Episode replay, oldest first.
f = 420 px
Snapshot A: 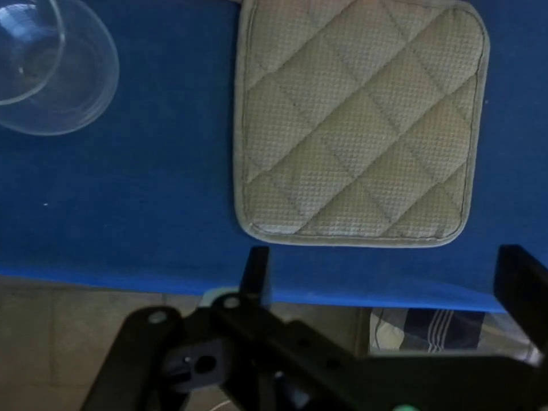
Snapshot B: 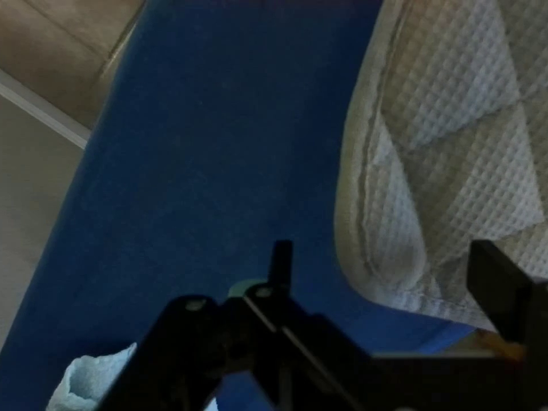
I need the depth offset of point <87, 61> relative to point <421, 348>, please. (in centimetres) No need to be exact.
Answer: About 83 centimeters further away.
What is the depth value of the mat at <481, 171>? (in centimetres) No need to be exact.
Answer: The camera is 16 centimeters from the mat at <481, 171>.
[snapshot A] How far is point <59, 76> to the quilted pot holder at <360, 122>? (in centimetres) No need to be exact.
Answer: It's about 22 centimeters.
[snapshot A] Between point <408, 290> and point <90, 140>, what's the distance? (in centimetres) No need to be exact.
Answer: That's roughly 29 centimeters.
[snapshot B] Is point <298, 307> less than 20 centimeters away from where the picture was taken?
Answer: yes
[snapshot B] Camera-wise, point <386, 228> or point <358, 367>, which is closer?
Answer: point <358, 367>
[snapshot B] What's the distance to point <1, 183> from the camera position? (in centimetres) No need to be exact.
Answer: It's roughly 83 centimeters from the lens.
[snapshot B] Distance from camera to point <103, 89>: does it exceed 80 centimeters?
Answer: yes
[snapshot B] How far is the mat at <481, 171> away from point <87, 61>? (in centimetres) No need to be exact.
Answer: Around 120 centimeters.
